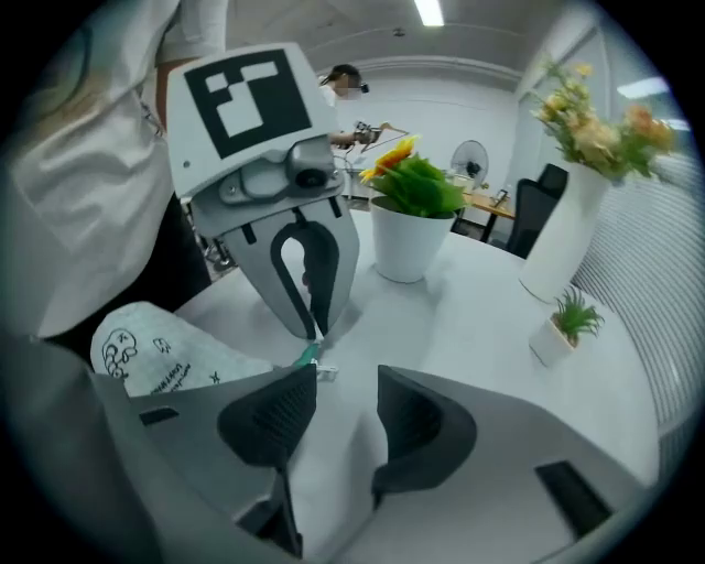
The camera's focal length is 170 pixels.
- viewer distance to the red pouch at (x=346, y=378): not in the image
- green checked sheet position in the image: not in this picture
